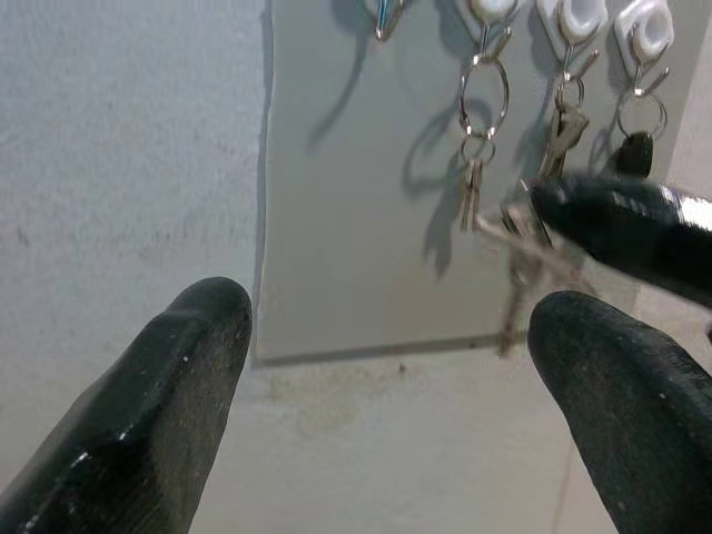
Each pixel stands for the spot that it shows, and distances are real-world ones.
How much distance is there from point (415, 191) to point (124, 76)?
150 mm

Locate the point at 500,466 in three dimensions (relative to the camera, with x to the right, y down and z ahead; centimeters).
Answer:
(11.0, 15.6, 35.6)

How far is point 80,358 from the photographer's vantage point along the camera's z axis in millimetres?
215

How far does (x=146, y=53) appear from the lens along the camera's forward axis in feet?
0.625

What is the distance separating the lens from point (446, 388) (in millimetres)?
310

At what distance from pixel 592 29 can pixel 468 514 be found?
351 millimetres

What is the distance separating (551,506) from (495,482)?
0.082 metres

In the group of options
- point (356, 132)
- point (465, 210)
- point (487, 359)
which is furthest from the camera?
point (487, 359)

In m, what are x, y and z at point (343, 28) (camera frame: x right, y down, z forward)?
(-0.008, -0.115, 0.214)

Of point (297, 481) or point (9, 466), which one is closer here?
point (9, 466)

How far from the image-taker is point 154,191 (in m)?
0.207

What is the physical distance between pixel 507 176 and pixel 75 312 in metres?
0.243

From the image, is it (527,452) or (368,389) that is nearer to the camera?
(368,389)

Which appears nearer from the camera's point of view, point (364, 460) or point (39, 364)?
point (39, 364)

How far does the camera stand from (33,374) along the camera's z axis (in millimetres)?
209

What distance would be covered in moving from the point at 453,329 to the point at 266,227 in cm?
14.1

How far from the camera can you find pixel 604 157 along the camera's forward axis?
29.8 centimetres

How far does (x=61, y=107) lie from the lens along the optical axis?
0.184m

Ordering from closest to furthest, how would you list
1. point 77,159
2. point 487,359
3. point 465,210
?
point 77,159 → point 465,210 → point 487,359

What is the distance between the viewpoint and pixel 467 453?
337 millimetres

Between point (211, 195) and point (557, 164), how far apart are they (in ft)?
0.685

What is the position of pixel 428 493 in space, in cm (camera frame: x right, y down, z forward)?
(5.0, 16.5, 33.2)

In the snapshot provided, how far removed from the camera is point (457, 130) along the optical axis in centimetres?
25.0
